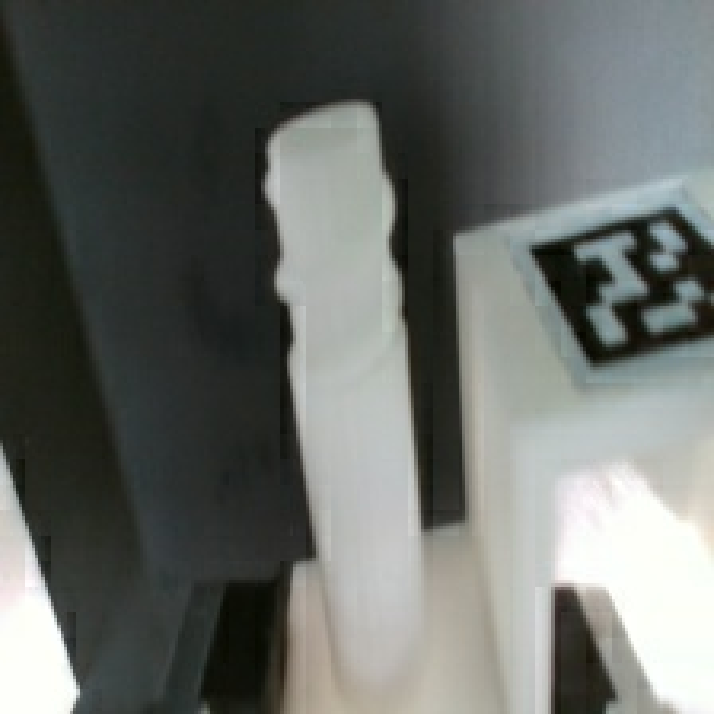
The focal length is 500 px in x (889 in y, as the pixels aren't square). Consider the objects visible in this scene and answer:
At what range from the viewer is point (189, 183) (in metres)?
0.139

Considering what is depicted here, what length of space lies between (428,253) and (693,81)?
7.3 centimetres

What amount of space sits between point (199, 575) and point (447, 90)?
0.115m

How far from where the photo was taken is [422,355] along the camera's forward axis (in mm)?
149

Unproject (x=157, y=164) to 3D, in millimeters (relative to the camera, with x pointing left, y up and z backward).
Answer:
(56, 29, -138)

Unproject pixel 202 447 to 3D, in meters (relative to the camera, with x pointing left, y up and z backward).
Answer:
(0.049, -0.017, -0.156)

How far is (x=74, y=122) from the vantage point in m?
0.136

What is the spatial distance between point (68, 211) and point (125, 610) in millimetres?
76

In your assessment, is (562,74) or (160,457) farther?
(160,457)

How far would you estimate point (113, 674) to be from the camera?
0.173 metres

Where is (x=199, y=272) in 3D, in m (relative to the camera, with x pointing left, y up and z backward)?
(0.047, 0.013, -0.144)

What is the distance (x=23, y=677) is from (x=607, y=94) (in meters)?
0.208

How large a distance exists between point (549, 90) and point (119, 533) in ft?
0.488

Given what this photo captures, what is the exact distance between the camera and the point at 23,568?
0.162 metres

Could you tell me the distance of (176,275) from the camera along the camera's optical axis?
14.5cm

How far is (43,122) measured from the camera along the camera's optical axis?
0.446ft

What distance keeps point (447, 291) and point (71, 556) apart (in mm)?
129

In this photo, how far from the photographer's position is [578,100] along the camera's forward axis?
0.133 metres

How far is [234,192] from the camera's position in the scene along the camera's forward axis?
0.139m

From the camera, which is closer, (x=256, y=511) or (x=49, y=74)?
(x=49, y=74)

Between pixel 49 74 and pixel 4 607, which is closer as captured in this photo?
pixel 49 74
